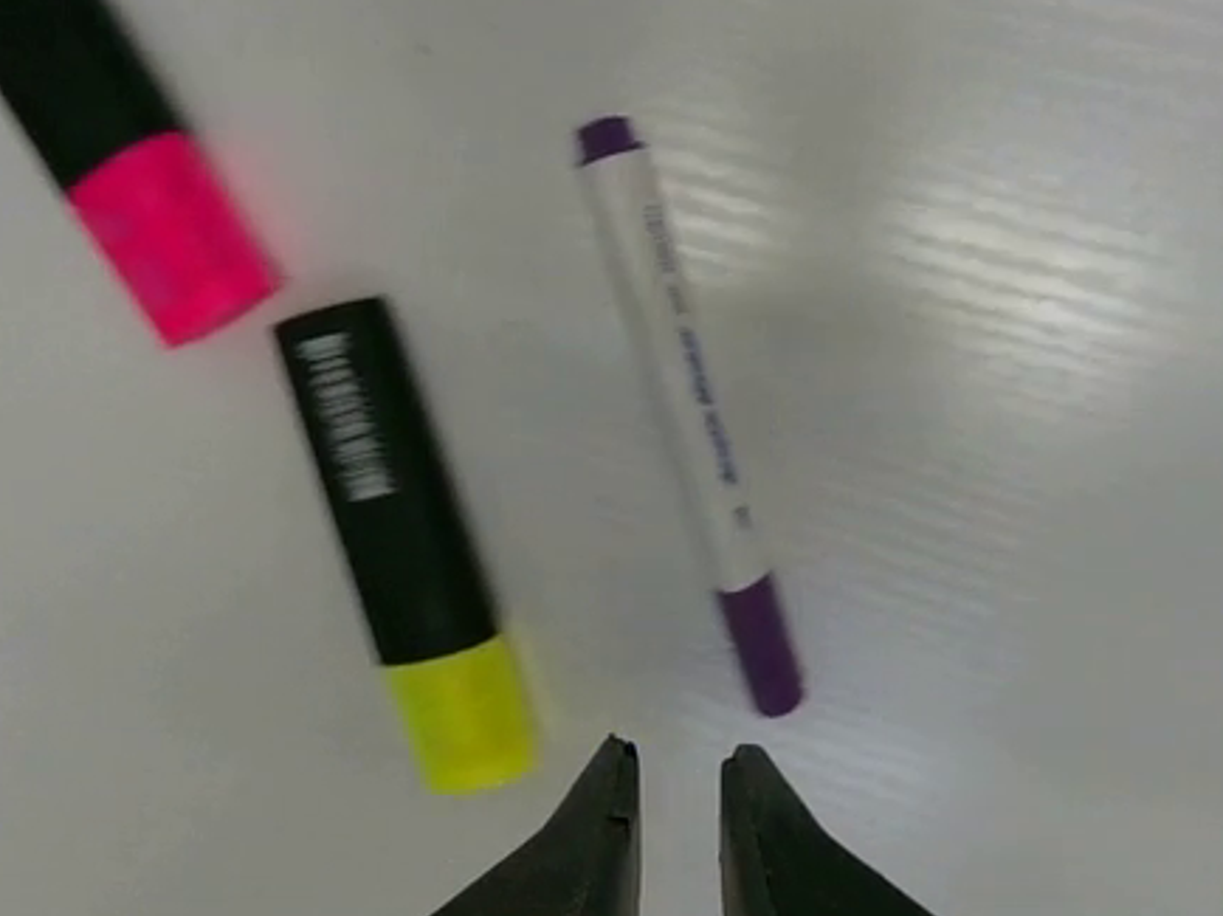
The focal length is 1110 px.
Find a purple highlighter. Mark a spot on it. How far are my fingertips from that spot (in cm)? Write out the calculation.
Where the fingertips would meet: at (678, 767), depth ≈ 14.9 cm
Purple highlighter: at (618, 176), depth ≈ 20.5 cm
Ahead = object depth − fingertip depth = 20.5 − 14.9 = 5.6 cm
Right of the fingertips ≈ -1.2 cm
Down from the fingertips ≈ -10.1 cm
Straight-line distance = √(ahead² + right² + down²) = √(5.6² + (-1.2)² + (-10.1)²) = 11.6 cm
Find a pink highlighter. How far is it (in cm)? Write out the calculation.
Position in the image: (119, 153)
Edge pixels: (30, 139), (144, 65)
Span in the image = √((144 − 30)² + (139 − 65)²) = 136 px
Actual span ≈ 2.5 cm
Distance = focal length × actual span / span in the image = 1110 × 2.5 / 136 = 20.4 cm
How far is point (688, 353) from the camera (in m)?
0.217
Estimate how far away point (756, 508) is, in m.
0.228
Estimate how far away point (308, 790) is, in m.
0.262
